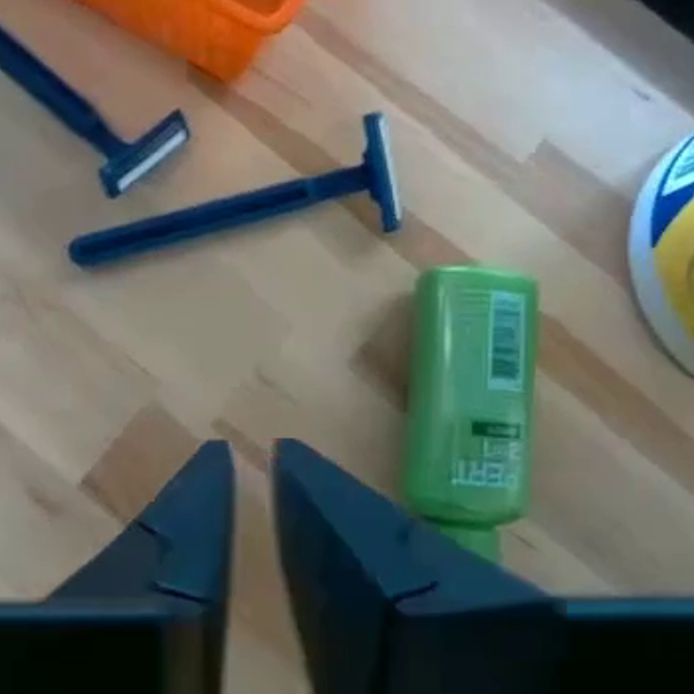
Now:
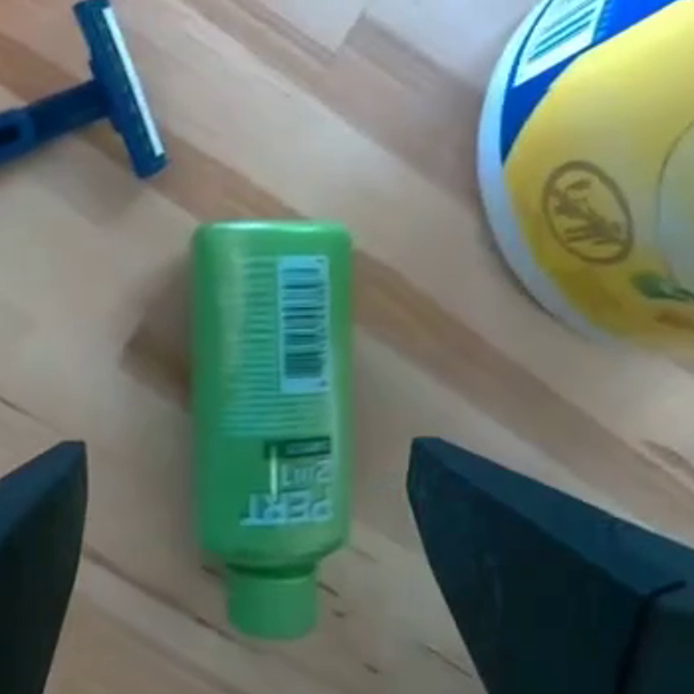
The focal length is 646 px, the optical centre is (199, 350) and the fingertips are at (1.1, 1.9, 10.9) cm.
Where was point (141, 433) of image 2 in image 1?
[359, 417]
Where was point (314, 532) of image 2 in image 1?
[505, 496]
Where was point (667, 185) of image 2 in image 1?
out of view
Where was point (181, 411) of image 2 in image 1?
[391, 405]
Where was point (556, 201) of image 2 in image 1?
out of view
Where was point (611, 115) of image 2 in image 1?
out of view
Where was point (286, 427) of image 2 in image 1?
[489, 413]
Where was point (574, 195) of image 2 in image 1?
out of view
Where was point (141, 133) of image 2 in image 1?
[390, 202]
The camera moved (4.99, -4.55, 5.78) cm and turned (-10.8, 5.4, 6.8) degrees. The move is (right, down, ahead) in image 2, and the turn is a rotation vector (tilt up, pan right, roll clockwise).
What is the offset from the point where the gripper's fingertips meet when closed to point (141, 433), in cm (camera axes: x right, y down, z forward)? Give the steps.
In image 1: (359, 417)
Lens distortion: small
Without the rotation = (359, 417) rotated by (10.8, -5.4, -6.8) degrees = (295, 279)
Parallax in x = 295 - 141 = 154 px
Pixels from centre = 295 - 199 = 96 px
Depth = (focal length * move right - pixels from centre * move ahead) / parallax = (646 * 4.99 - 96 * 5.78) / 154 = (3223.54 - 554.88) / 154 = 2668.66 / 154 = 17.3 cm
Right of the camera = (x - centre x) * depth / focal length = (141 - 199) * 17.3 / 646 = -1.6 cm
Down from the camera = (y - centre y) * depth / focal length = (433 - 350) * 17.3 / 646 = 2.2 cm
Offset = (right, down, depth) - fingertips = (-1.6, 2.2, 17.3) - (1.1, 1.9, 10.9) = (-2.7, 0.3, 6.4) cm
Between the fingers? no
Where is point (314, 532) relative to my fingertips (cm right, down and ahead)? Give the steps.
In image 1: (505, 496)
Lens distortion: small
Without the rotation = (505, 496) rotated by (10.8, -5.4, -6.8) degrees = (436, 337)
Parallax in y = 337 - 532 = -195 px
Pixels from centre = 337 - 350 = -13 px
Depth = (focal length * move down - pixels from centre * move ahead) / parallax = (646 * (-4.55) - (-13) * 5.78) / (-195) = (-2939.3 - (-75.14)) / (-195) = -2864.16 / (-195) = 14.7 cm
Right of the camera = (x - centre x) * depth / focal length = (314 - 199) * 14.7 / 646 = 2.6 cm
Down from the camera = (y - centre y) * depth / focal length = (532 - 350) * 14.7 / 646 = 4.1 cm
Offset = (right, down, depth) - fingertips = (2.6, 4.1, 14.7) - (1.1, 1.9, 10.9) = (1.5, 2.2, 3.8) cm
Between the fingers? no
